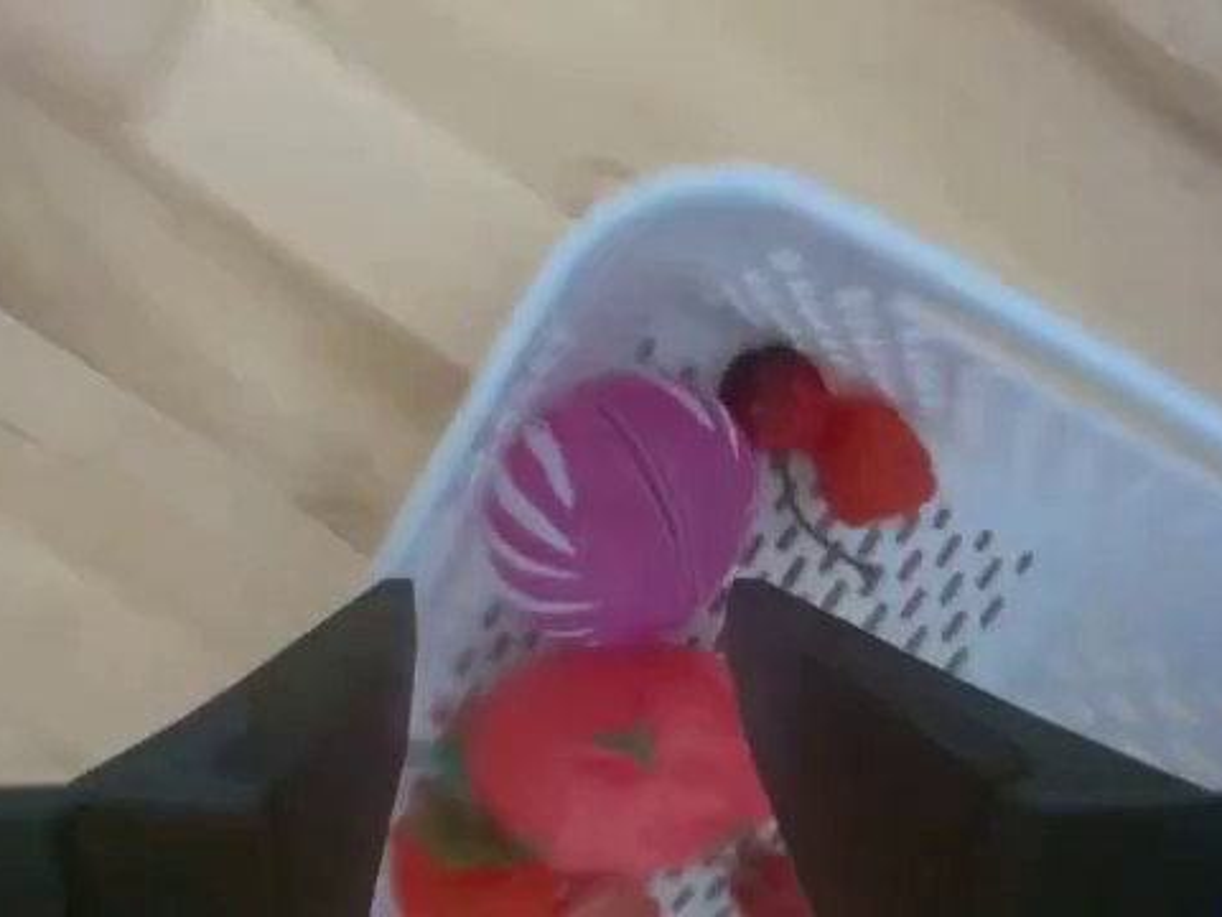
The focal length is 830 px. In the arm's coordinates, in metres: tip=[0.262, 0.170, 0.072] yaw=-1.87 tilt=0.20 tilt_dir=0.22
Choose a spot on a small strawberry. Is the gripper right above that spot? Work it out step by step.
Small strawberry: pixel (775, 390)
Where the gripper would land: (587, 524)
Offset right in the image: about 0.040 m
Offset up in the image: about 0.021 m
Image right, in the arm's axes = (cos(yaw), sin(yaw)) = (cos(-1.87), sin(-1.87)) = (-0.295, -0.956)
Image up, in the arm's axes = (-sin(yaw), cos(yaw)) = (0.956, -0.295)
Move = offset right * image right + offset up * image up = 0.040 * (-0.295, -0.956) + 0.021 * (0.956, -0.295) = (0.008, -0.044) m
New position = tip + move = (0.262, 0.170) + (0.008, -0.044) = (0.270, 0.126) m
Distance to move = sqrt(0.008^2 + (-0.044)^2) = 0.045 m
Lined up (within 0.02 m)? 0.045 >= 0.02, so no
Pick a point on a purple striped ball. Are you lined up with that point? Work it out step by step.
Purple striped ball: pixel (627, 475)
Where the gripper would land: (587, 524)
Offset right in the image: about 0.008 m
Offset up in the image: about 0.009 m
Image right, in the arm's axes = (cos(yaw), sin(yaw)) = (cos(-1.87), sin(-1.87)) = (-0.295, -0.956)
Image up, in the arm's axes = (-sin(yaw), cos(yaw)) = (0.956, -0.295)
Move = offset right * image right + offset up * image up = 0.008 * (-0.295, -0.956) + 0.009 * (0.956, -0.295) = (0.006, -0.010) m
New position = tip + move = (0.262, 0.170) + (0.006, -0.010) = (0.268, 0.160) m
Distance to move = sqrt(0.006^2 + (-0.010)^2) = 0.012 m
Lined up (within 0.02 m)? 0.012 < 0.02, so yes
